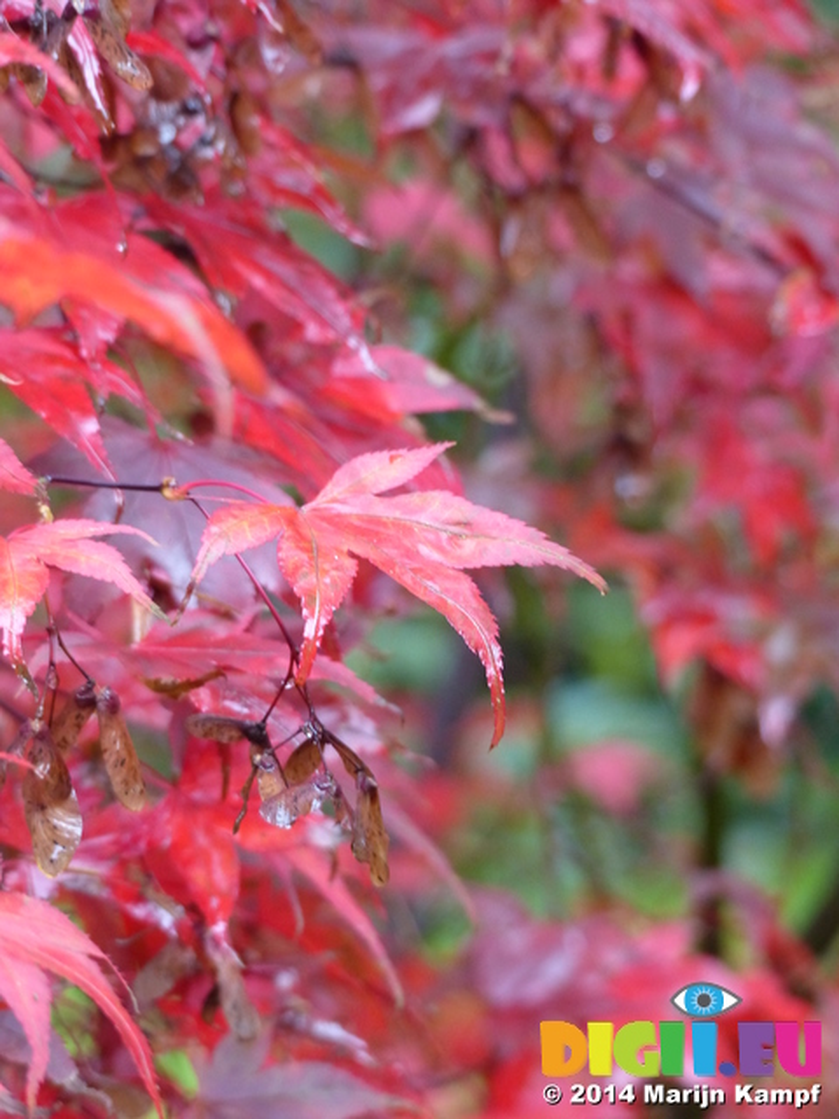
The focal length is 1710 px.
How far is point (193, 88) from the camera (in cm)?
26.6
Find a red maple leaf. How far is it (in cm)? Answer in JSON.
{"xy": [390, 546], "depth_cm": 22.2}
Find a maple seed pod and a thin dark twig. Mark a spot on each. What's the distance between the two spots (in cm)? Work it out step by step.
Maple seed pod: at (51, 806), depth: about 22.0 cm
Thin dark twig: at (104, 485), depth: about 21.9 cm
Difference in the image plane: about 4.2 cm
Depth difference = 22.0 - 21.9 = 0.1 cm
Total distance = sqrt(difference in the image plane^2 + depth difference^2) = sqrt(4.2^2 + 0.1^2) = 4.2 cm
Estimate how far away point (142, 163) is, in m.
0.270
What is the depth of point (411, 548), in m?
0.222
